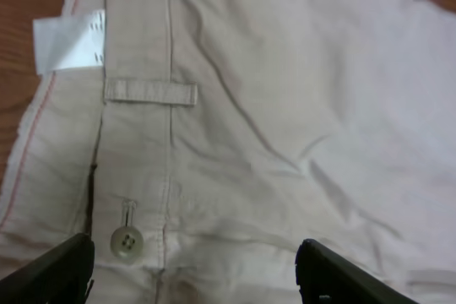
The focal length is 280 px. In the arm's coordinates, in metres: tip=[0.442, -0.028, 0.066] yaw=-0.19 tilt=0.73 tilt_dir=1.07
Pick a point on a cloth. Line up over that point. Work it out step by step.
Cloth: pixel (313, 149)
Where the gripper would land: (161, 235)
Error right in the picture ~ 0.118 m
Error up in the picture ~ 0.065 m
Picture right, in the arm's axes = (cos(yaw), sin(yaw)) = (cos(-0.19), sin(-0.19)) = (0.982, -0.189)
Picture up, in the arm's axes = (-sin(yaw), cos(yaw)) = (0.189, 0.982)
Move = error right * picture right + error up * picture up = 0.118 * (0.982, -0.189) + 0.065 * (0.189, 0.982) = (0.128, 0.042) m
Goal = tip + move = (0.442, -0.028) + (0.128, 0.042) = (0.570, 0.014) m
Length of the move = sqrt(0.128**2 + 0.042**2) = 0.135 m
Lined up before moving (within 0.02 m)? 0.135 >= 0.02, so no
